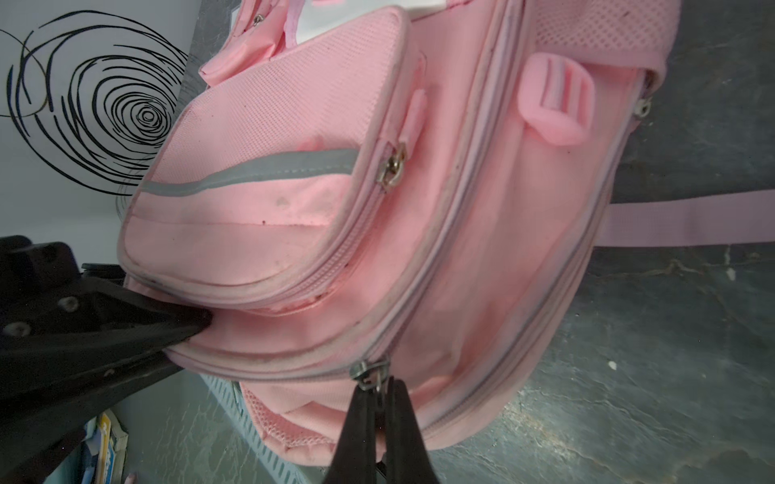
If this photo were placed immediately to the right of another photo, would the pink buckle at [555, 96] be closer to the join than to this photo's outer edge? No.
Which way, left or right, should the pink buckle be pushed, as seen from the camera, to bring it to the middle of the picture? Left.
